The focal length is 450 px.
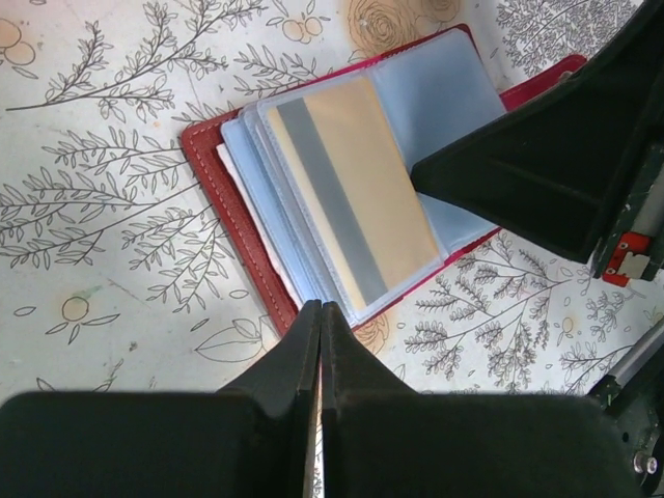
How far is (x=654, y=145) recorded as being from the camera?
5.12 inches

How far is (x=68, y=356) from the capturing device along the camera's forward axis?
0.491 ft

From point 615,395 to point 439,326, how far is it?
0.146m

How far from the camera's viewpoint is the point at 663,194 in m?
0.134

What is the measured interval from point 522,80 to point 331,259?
0.168 meters

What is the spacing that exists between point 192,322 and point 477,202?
0.413ft

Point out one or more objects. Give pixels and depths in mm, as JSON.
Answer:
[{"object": "card holder", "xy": [452, 94], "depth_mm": 213}]

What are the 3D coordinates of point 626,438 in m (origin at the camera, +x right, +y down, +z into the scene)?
(0.177, 0.114, 0.265)

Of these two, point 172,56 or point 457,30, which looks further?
point 457,30

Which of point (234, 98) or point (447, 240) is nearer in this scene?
point (234, 98)

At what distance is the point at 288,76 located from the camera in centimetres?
19.0

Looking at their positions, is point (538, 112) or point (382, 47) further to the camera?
point (382, 47)

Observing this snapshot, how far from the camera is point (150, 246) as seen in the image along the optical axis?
16.3cm

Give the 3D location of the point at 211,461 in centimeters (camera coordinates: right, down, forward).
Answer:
(-0.8, 1.4, 3.0)

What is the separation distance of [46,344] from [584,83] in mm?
199

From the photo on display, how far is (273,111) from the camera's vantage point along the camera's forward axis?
16.3cm

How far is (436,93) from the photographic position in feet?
0.690

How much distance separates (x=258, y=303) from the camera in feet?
0.589
